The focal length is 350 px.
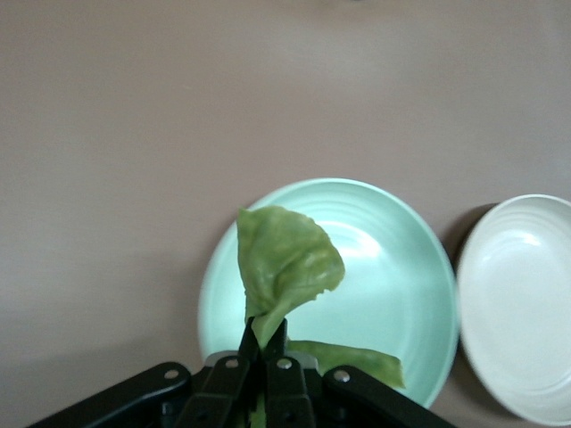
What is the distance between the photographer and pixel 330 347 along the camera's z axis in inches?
6.11

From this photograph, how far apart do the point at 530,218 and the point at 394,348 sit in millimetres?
186

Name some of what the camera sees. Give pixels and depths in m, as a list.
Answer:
- leaf (285, 268): 0.144 m
- pink-beige plate (526, 304): 0.320 m

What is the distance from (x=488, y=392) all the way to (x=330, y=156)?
0.825 ft

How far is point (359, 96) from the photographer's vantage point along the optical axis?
31.3cm

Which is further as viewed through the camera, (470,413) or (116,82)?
(470,413)

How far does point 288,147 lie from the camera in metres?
0.29

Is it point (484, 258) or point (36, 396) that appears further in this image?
point (484, 258)

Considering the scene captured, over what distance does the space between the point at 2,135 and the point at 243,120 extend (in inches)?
6.71

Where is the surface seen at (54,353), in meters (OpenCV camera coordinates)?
(-0.157, 0.091, 0.230)

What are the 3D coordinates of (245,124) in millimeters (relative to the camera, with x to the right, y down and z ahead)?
(-35, -77, 284)

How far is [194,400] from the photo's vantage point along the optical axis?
95 mm

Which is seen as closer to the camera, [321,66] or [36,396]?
[36,396]

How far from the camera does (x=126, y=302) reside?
24.5cm

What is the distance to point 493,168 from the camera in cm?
33.8

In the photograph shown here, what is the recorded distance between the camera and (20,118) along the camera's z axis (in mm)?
245

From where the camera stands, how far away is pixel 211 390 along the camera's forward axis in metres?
0.10

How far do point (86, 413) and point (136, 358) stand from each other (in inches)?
6.33
